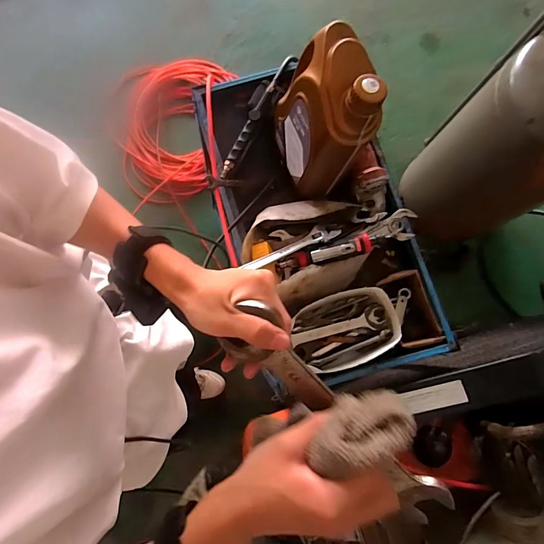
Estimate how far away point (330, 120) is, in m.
0.596
